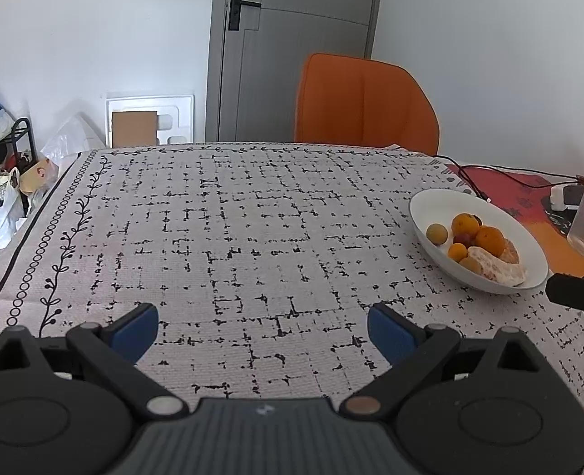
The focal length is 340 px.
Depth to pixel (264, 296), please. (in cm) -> Roughly 30.0cm.
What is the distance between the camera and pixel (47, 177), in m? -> About 1.346m from the camera.
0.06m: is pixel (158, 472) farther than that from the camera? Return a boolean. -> false
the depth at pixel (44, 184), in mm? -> The depth is 1360mm.
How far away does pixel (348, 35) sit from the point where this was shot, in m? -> Estimated at 1.602m.
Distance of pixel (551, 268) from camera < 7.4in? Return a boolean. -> false
